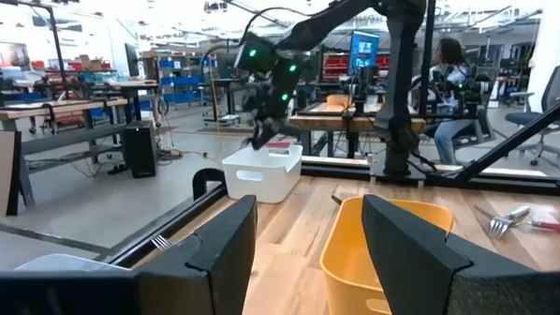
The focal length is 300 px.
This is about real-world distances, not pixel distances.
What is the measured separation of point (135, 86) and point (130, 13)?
151.9 centimetres

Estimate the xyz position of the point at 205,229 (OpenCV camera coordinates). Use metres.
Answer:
(-0.018, 0.018, 0.075)

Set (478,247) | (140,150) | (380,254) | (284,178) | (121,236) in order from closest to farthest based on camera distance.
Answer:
1. (478,247)
2. (380,254)
3. (284,178)
4. (121,236)
5. (140,150)

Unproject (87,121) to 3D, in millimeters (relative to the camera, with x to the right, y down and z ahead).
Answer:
(-2379, -446, 3766)

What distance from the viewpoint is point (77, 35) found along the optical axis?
4.39 metres

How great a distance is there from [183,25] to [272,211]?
513.1 centimetres

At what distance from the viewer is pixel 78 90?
3.76 meters

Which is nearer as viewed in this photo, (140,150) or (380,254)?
(380,254)

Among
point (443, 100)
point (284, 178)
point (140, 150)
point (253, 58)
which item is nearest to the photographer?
point (253, 58)

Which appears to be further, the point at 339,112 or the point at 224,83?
the point at 224,83

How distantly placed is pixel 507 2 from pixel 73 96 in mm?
6114

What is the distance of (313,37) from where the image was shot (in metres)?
0.59

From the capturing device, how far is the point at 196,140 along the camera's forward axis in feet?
16.24

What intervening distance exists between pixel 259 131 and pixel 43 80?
409.4cm

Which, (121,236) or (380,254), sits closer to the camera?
(380,254)

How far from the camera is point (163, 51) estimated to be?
5.00 m

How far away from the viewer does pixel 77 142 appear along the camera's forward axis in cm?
338.0

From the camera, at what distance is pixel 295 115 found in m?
1.94

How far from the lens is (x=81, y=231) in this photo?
2.35 meters

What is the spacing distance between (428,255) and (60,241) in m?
2.74

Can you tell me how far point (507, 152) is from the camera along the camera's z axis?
24.77 inches

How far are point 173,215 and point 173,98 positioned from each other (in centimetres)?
534.1

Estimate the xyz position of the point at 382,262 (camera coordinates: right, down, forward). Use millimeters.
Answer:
(30, 31, 89)
